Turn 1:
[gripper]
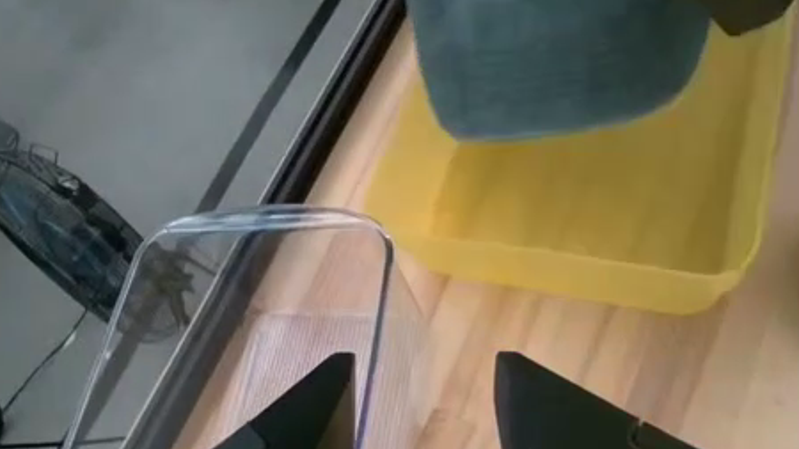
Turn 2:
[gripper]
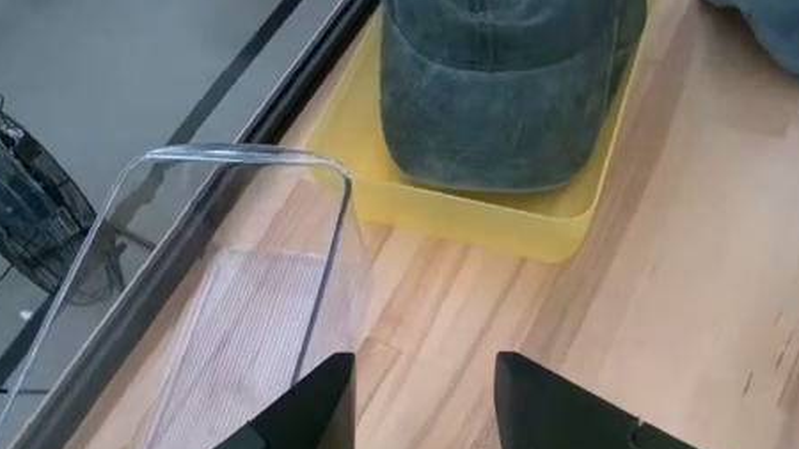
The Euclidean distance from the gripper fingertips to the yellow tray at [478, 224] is 26 cm.
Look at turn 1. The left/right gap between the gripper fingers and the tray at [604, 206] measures 12 cm to the right.
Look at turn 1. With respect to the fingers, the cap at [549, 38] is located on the right.
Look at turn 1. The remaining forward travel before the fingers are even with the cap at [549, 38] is 18 cm.
